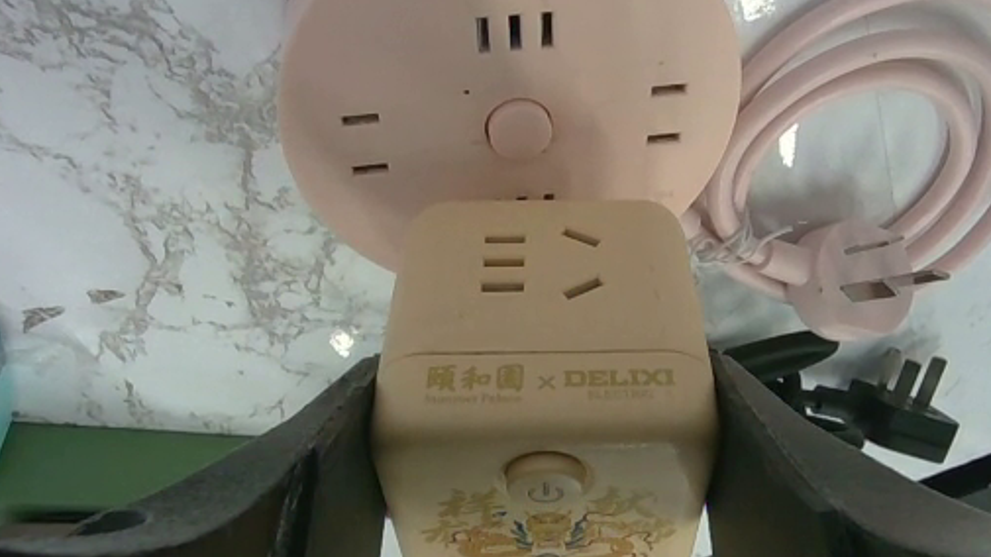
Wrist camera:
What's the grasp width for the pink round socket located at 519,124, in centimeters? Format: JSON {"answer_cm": 1.4}
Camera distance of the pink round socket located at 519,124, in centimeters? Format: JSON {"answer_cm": 16.5}
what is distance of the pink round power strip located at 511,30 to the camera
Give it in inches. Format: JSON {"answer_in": 5.9}
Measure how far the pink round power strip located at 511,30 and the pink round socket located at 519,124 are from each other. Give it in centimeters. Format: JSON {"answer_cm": 2.1}
